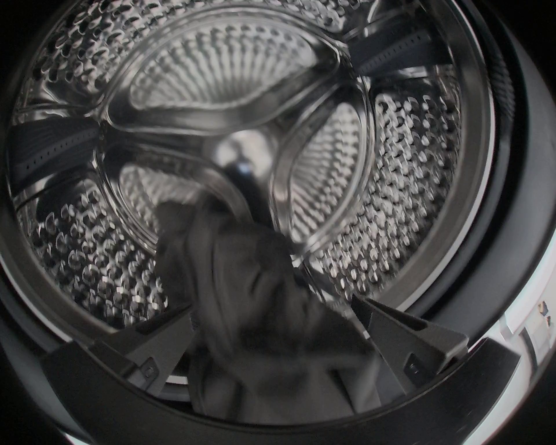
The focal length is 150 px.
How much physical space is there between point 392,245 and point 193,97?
385mm

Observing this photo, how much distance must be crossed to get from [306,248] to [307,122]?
0.847ft

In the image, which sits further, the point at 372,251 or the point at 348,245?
the point at 348,245

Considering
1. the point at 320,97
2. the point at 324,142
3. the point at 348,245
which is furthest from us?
the point at 348,245

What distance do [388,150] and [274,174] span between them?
22.2 cm

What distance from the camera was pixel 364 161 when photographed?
275 mm

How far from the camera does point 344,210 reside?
1.051 feet

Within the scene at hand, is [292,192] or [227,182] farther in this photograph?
[292,192]

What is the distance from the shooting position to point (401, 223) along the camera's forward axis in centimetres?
21.6

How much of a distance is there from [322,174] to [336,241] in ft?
0.498

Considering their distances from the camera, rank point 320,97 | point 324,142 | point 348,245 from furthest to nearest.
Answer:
1. point 348,245
2. point 324,142
3. point 320,97

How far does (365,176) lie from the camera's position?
0.939ft

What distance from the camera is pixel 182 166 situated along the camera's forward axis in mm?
186

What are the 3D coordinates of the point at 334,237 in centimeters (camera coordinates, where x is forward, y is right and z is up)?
(33.3, 13.2, -3.6)

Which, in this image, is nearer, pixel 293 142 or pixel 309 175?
pixel 293 142

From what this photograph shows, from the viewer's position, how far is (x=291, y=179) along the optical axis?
0.232 m

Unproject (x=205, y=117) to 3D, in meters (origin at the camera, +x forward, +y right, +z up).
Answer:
(0.160, -0.094, 0.136)

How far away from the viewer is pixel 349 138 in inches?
10.05

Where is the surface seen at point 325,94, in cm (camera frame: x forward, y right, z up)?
(19.0, 7.7, 20.6)

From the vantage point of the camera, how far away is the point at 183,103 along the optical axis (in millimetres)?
148

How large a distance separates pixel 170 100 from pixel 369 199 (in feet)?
1.280

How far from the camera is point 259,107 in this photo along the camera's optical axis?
0.169 metres

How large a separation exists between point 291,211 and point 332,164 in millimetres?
126
